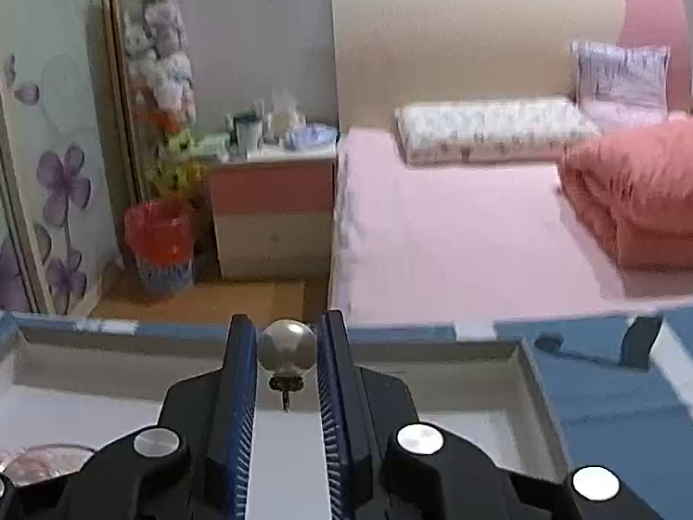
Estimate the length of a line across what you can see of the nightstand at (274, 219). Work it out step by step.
Real size ≈ 47.1 cm
Edges: (271, 147), (277, 277)
Size in pixels = √((277 - 271)² + (277 - 147)²) = 130 px
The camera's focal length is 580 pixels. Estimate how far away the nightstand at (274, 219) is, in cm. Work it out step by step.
Distance from the camera = focal length · real size / size in pixels = 580 · 47.1 / 130 = 210.1 cm
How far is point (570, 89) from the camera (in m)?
1.99
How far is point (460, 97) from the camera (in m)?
2.06
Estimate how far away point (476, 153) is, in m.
1.70
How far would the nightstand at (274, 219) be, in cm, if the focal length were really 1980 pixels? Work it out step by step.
Distance from the camera = focal length · real size / size in pixels = 1980 · 47.1 / 130 = 717.4 cm
